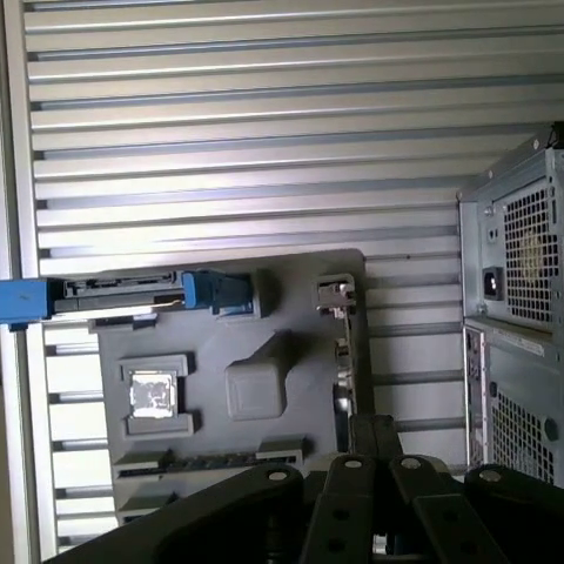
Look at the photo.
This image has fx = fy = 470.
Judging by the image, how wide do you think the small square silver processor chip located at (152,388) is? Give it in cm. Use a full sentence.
The small square silver processor chip located at (152,388) is roughly 3.6cm across.
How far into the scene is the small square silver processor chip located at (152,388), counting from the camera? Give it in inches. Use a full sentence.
The depth of the small square silver processor chip located at (152,388) is 14.1in.
